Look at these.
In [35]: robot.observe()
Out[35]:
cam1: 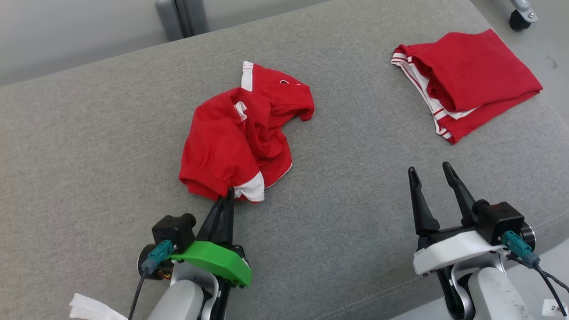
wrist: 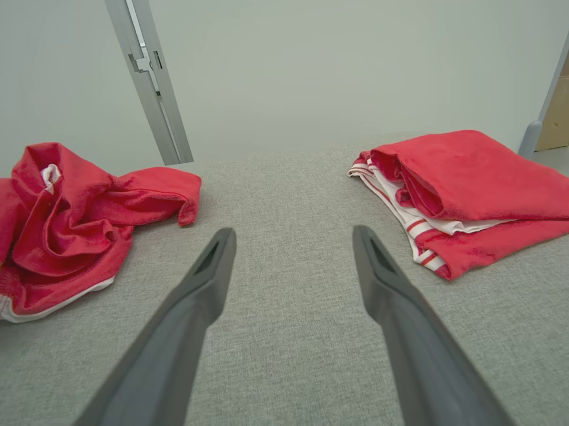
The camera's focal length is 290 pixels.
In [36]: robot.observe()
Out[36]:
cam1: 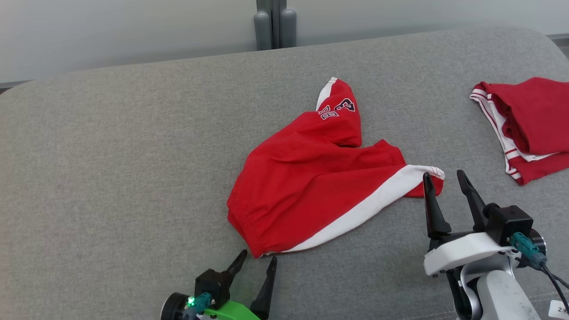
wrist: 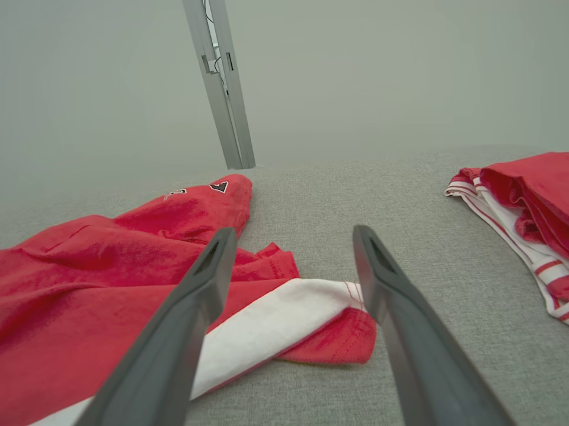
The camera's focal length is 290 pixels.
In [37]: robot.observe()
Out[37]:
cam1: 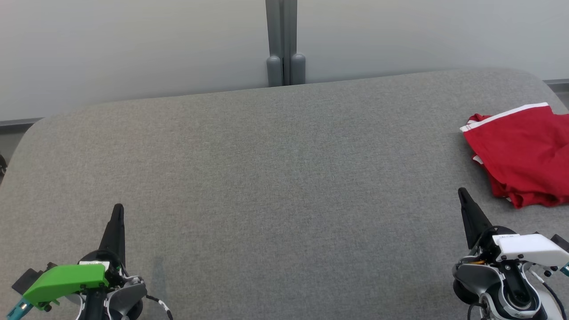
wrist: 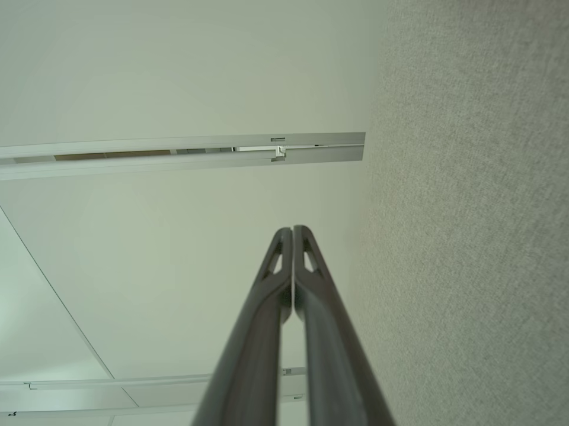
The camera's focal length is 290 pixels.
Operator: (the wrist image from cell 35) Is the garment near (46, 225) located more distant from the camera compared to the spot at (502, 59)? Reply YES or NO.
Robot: NO
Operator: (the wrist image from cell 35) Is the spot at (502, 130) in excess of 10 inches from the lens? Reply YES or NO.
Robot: YES
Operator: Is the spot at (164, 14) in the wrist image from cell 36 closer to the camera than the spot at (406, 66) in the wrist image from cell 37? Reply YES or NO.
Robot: NO
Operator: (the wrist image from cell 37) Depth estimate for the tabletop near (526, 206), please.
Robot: 5.8 inches
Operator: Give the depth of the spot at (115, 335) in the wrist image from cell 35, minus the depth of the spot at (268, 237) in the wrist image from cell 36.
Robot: -3.0 inches
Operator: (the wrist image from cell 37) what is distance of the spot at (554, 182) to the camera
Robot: 5.3 inches
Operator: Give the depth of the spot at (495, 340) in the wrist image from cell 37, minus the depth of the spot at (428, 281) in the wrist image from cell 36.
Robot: -1.8 inches
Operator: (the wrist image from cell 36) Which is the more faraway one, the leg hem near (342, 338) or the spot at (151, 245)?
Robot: the spot at (151, 245)
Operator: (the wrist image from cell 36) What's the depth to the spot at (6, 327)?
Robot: 6.8 inches
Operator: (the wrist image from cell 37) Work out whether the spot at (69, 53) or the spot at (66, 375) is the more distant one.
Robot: the spot at (66, 375)
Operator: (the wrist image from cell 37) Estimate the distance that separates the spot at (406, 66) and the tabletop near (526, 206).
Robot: 6.9 inches
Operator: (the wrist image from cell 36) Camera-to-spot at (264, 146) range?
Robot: 28.4 inches
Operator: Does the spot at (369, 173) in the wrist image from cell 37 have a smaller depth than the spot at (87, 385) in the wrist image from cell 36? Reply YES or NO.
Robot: NO
